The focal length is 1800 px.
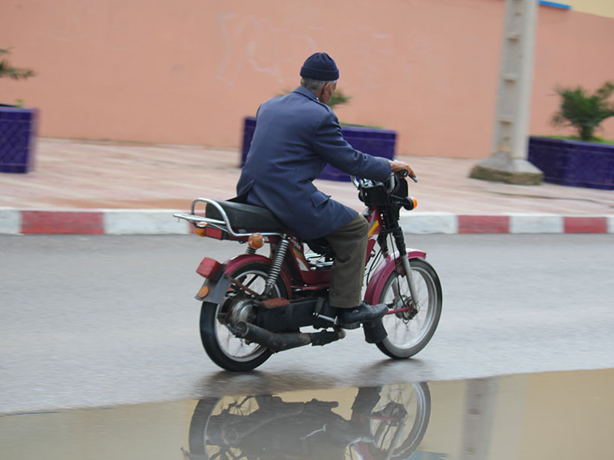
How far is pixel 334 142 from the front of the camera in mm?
8273

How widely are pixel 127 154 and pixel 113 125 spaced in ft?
8.90

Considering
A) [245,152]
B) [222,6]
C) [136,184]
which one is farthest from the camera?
[222,6]

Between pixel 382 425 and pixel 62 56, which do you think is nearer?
pixel 382 425

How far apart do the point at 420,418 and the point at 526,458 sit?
874 mm

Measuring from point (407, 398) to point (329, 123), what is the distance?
130cm

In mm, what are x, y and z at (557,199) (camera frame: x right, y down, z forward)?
(3331, -403, 23942)

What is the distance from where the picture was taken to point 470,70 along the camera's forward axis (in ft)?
114

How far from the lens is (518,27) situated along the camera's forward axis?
25.5 metres

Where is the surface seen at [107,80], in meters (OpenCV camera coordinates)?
(-3.06, -2.30, 27.62)

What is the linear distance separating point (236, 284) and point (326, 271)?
2.68 feet

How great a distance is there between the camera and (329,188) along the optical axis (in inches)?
850

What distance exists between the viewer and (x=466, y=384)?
8716 mm

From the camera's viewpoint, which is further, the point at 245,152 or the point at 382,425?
the point at 245,152

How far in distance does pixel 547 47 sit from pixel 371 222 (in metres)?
27.4

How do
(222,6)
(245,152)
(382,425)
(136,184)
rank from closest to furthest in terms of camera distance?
(382,425) → (136,184) → (245,152) → (222,6)

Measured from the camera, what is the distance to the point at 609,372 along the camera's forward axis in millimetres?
9432

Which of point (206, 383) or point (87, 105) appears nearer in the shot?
point (206, 383)

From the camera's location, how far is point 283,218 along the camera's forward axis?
27.0 ft

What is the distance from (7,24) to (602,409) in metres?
19.0

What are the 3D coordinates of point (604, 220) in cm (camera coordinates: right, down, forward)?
(345, -11, 2088)

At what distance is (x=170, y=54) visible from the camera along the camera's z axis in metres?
28.7

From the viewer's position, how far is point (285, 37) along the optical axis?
100ft
